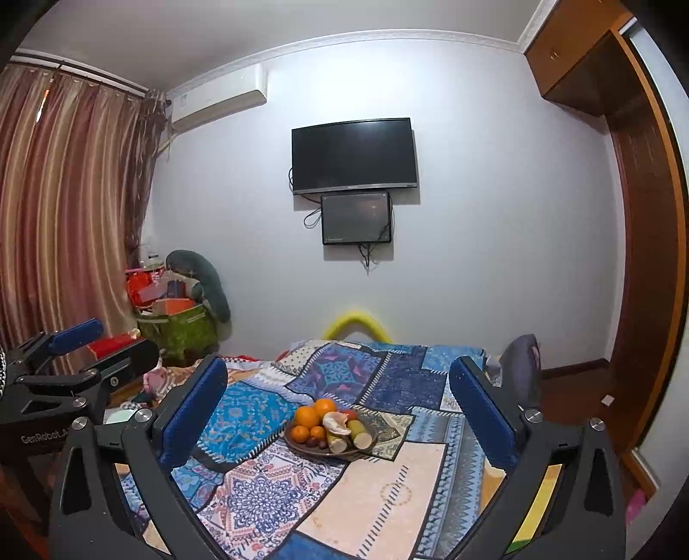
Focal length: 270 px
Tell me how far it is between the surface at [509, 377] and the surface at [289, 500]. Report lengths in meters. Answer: 1.424 meters.
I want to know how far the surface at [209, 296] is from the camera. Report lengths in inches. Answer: 65.1 inches.
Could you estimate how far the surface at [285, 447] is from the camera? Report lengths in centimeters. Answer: 46.5 centimeters.
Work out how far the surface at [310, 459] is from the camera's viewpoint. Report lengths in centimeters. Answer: 43.4 centimeters.
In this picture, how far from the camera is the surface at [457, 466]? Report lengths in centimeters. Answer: 37.3 centimeters.
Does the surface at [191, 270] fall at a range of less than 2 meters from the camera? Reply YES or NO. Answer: YES.
